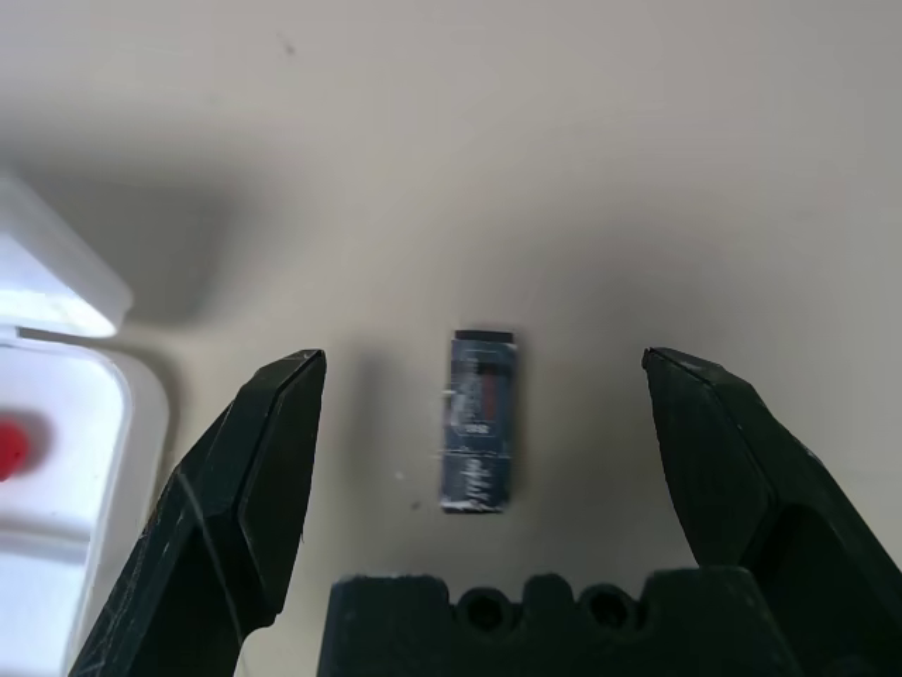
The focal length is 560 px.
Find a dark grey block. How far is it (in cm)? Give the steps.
Position in the image: (479, 421)
Endpoints: (476, 512), (483, 330)
Apparent span = √((483 − 476)² + (512 − 330)²) = 182 px
Real span ≈ 4.1 cm
Distance = focal length × real span / apparent span = 560 × 4.1 / 182 = 12.6 cm
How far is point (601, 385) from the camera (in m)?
0.140
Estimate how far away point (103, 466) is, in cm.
13.3
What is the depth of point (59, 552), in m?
0.131
